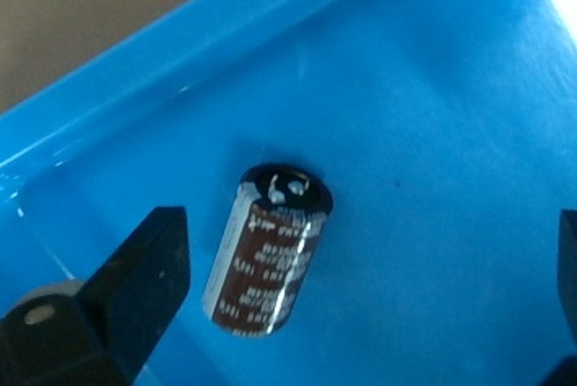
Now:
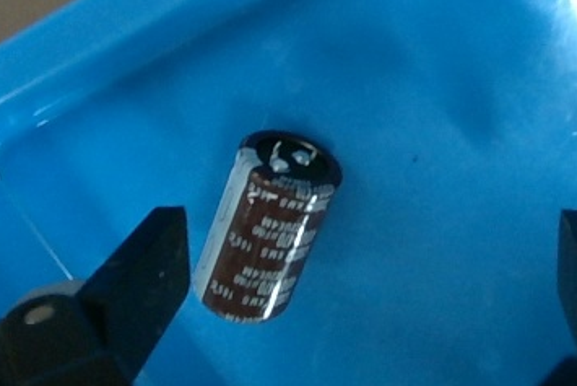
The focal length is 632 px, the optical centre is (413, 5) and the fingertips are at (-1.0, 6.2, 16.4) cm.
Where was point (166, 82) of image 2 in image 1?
[172, 122]
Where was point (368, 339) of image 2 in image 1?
[362, 346]
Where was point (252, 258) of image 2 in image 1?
[255, 280]
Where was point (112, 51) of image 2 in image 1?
[126, 102]
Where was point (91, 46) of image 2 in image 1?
[108, 97]
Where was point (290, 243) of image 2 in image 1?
[288, 265]
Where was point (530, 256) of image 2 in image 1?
[507, 267]
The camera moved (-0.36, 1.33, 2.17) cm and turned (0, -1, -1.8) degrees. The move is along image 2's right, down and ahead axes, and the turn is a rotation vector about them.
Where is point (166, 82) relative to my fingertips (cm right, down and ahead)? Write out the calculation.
Match in image 1: (172, 122)
Lens distortion: small
With the camera's turn undone = (172, 122) rotated by (0, 1, 1.8) degrees = (181, 114)
Parallax in y = 114 - 82 = 32 px
Pixels from centre = 114 - 5 = 109 px
Depth = (focal length * move down - pixels from centre * move ahead) / parallax = (632 * 1.33 - 109 * 2.17) / 32 = (840.56 - 236.53) / 32 = 604.03 / 32 = 18.9 cm
Right of the camera = (x - centre x) * depth / focal length = (166 - 413) * 18.9 / 632 = -7.4 cm
Down from the camera = (y - centre y) * depth / focal length = (82 - 5) * 18.9 / 632 = 2.3 cm
From the fingertips = (right, down, depth) - fingertips = (-7.4, 2.3, 18.9) - (-1.0, 6.2, 16.4) = (-6.4, -3.9, 2.5) cm
Would closing now pinch that exact spot? no
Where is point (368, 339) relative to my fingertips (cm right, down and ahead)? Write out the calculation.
Match in image 1: (362, 346)
Lens distortion: small
With the camera's turn undone = (362, 346) rotated by (0, 1, 1.8) degrees = (362, 344)
Parallax in x = 362 - 368 = -6 px, too small to triangulate
Estimated depth ≈ 20.6 cm
Right of the camera = (x - centre x) * depth / focal length = (368 - 413) * 20.6 / 632 = -1.5 cm
Down from the camera = (y - centre y) * depth / focal length = (339 - 5) * 20.6 / 632 = 10.9 cm
From the fingertips = (right, down, depth) - fingertips = (-1.5, 10.9, 20.6) - (-1.0, 6.2, 16.4) = (-0.5, 4.7, 4.2) cm
Would closing now pinch that exact spot? no
